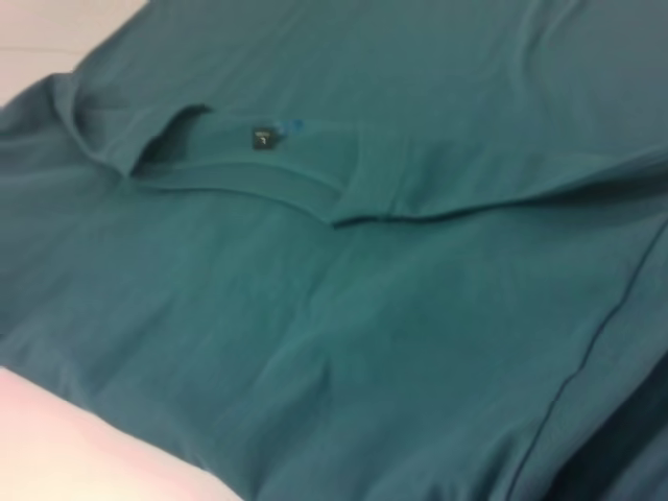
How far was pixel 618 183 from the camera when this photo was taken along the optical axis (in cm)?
30.2

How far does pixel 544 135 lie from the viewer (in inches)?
13.31

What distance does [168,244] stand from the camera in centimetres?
37.3

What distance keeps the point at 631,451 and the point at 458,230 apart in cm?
12.6

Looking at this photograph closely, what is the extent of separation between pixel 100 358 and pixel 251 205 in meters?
0.118

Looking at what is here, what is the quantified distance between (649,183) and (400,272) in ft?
0.403

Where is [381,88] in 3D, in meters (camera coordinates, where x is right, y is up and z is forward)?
(0.027, 0.107, 0.411)

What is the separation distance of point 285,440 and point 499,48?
27.7cm

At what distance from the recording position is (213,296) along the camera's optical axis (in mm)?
334

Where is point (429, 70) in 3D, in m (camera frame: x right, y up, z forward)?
(0.058, 0.117, 0.409)

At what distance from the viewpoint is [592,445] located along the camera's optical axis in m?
0.234

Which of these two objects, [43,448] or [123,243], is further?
[123,243]

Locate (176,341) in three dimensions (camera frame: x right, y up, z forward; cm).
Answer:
(-8.2, -4.5, 32.1)

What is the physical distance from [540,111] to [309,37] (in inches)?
8.06

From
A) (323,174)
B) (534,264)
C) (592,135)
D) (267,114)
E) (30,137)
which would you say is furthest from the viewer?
(30,137)

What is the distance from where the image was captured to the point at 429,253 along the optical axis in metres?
0.308

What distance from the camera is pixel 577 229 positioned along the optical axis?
0.970 ft

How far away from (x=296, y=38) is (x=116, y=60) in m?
0.174

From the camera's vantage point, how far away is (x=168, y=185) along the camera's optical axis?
1.345 feet

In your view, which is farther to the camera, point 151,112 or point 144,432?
point 151,112

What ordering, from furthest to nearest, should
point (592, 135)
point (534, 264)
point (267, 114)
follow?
1. point (267, 114)
2. point (592, 135)
3. point (534, 264)

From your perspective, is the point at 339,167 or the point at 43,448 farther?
the point at 339,167

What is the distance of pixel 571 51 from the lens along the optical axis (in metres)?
0.378
